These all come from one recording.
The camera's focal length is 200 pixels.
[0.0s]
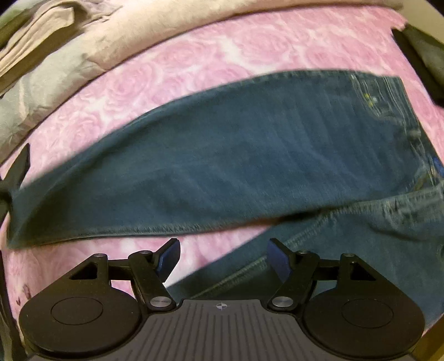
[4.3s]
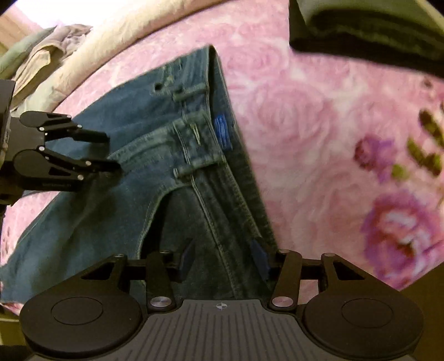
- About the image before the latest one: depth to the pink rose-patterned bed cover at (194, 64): 36.5 centimeters
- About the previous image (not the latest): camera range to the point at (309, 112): 26.6 centimeters
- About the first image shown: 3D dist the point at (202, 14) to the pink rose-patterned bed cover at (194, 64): 15.3 centimeters
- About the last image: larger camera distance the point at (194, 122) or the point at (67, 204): the point at (67, 204)
